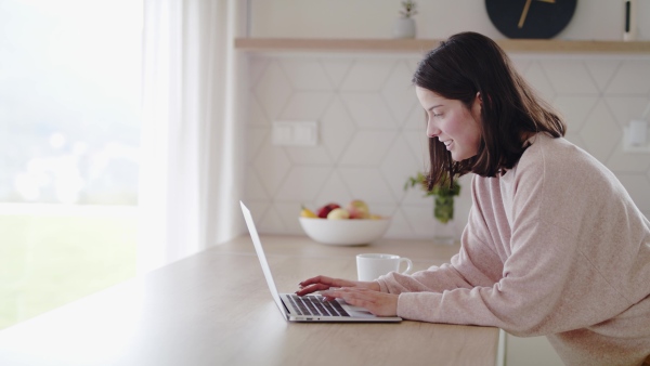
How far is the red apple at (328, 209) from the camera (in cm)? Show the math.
Edge pixels: (318, 217), (336, 203)
Actual size ~ 7.5 cm
Size in pixels = sqrt((336 - 318)**2 + (217 - 203)**2) = 23 px
Focal length ~ 810 px
Depth = focal length * actual size / size in pixels = 810 * 7.5 / 23 = 264.1 cm
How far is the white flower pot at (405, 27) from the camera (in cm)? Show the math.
Edge pixels: (405, 17), (405, 38)
Actual size ~ 7.1 cm
Size in pixels = 38 - 17 = 21 px
Depth = focal length * actual size / size in pixels = 810 * 7.1 / 21 = 273.9 cm
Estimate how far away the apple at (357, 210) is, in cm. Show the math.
Edge pixels: (347, 209), (369, 209)
Actual size ~ 7.3 cm
Size in pixels = 369 - 347 = 22 px
Depth = focal length * actual size / size in pixels = 810 * 7.3 / 22 = 268.8 cm
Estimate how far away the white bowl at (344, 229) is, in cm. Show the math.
Edge pixels: (299, 223), (389, 224)
Actual size ~ 29.1 cm
Size in pixels = sqrt((389 - 299)**2 + (224 - 223)**2) = 90 px
Depth = focal length * actual size / size in pixels = 810 * 29.1 / 90 = 261.9 cm
